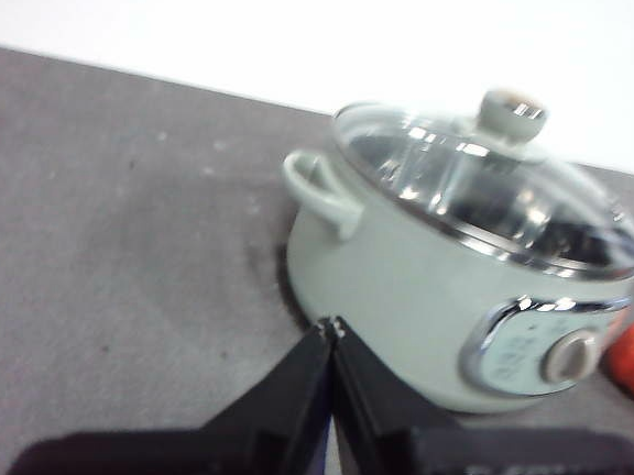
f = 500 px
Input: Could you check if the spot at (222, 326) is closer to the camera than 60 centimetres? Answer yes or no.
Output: yes
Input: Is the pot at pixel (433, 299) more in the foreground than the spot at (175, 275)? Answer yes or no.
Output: yes
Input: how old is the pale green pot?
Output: can't tell its age from a photo
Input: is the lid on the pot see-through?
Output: yes, it's clear
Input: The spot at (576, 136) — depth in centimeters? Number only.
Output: 102.8
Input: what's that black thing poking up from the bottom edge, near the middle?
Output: the gripper's jaws
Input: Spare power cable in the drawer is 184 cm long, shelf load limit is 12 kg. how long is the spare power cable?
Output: The spare power cable is 184 cm long.
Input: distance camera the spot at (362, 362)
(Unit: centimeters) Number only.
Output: 10.3
